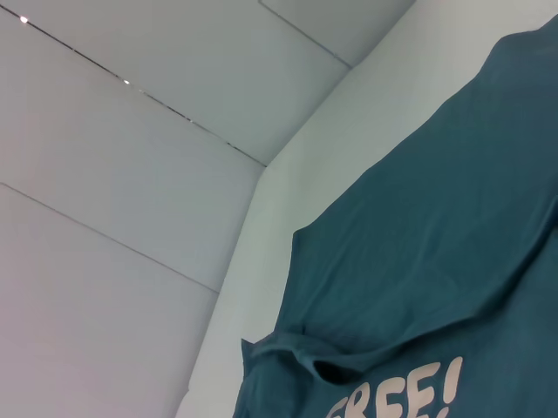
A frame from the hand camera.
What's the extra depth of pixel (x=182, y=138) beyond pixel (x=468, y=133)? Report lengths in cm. 71cm
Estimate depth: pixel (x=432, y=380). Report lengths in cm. 38cm
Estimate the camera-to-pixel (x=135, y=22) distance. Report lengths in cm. 109cm
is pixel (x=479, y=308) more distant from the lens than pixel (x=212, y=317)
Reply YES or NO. NO
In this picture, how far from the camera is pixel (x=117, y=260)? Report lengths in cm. 103cm
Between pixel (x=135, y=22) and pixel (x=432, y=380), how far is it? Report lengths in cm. 96cm
